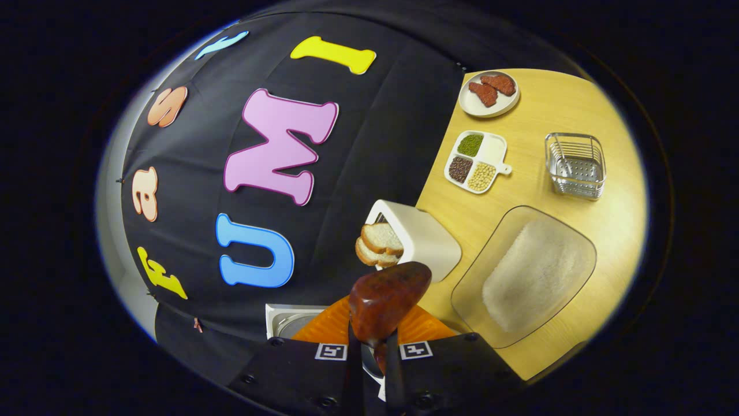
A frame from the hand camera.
Between the spoon at pixel (386, 300) and the surface at (421, 215), the nearer to the camera turns out to be the spoon at pixel (386, 300).
The Euclidean distance from the holder at pixel (418, 237) to the spoon at pixel (386, 300) measures 26.3 cm.
Depth-wise, of the holder at pixel (418, 237) and the surface at (288, 201), the nearer is the holder at pixel (418, 237).
Measured from the camera, the surface at (299, 226) sits behind the surface at (366, 288) by 49.0 cm.
The distance from the camera to the surface at (444, 240) is 35.3 cm.
